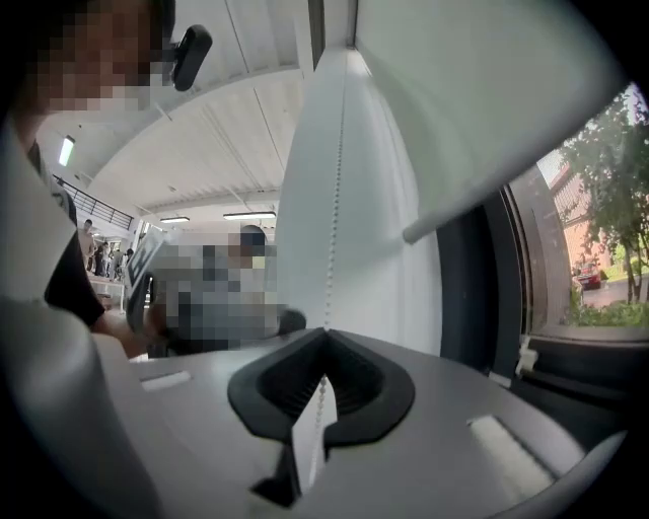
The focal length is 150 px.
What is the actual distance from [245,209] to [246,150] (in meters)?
1.532

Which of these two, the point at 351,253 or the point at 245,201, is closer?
the point at 351,253

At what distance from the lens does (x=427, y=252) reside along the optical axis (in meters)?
0.190

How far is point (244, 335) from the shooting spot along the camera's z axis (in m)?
0.085

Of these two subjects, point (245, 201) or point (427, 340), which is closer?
point (427, 340)

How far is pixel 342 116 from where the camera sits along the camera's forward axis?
253 millimetres

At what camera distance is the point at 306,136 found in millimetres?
235

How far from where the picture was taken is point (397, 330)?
0.556ft

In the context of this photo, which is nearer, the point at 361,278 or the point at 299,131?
the point at 361,278

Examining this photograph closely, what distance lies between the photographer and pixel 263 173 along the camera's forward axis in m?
2.287

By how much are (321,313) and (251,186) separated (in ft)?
10.288

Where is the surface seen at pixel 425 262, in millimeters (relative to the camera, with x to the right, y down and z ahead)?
(135, 7, 188)

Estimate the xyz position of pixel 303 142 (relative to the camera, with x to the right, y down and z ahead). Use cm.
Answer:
(-4.0, -20.3, 23.2)

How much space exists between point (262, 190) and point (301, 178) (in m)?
3.067

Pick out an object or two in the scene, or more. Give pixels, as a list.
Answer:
- bead chain (336,203)

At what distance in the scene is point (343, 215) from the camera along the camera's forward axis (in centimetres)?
20.3

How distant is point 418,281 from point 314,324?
144 millimetres

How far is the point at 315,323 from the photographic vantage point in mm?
174
